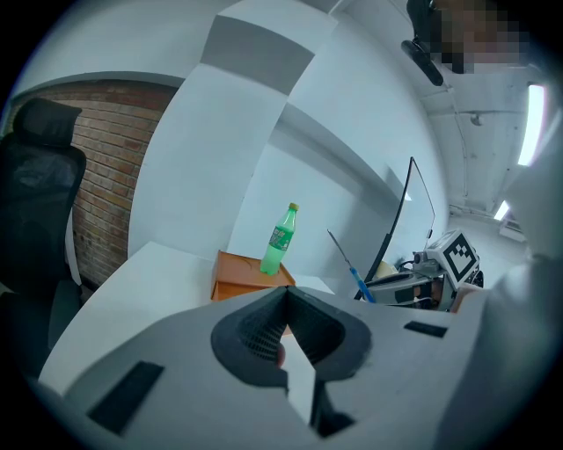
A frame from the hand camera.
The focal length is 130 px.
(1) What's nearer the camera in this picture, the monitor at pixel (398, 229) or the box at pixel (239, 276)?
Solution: the box
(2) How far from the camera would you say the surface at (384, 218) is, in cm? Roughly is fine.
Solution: 106 cm
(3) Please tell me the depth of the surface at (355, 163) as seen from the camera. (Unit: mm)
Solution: 703 mm
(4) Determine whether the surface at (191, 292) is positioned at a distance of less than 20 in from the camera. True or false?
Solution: true
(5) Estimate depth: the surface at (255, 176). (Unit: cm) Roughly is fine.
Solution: 61 cm
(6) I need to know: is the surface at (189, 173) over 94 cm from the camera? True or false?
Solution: false
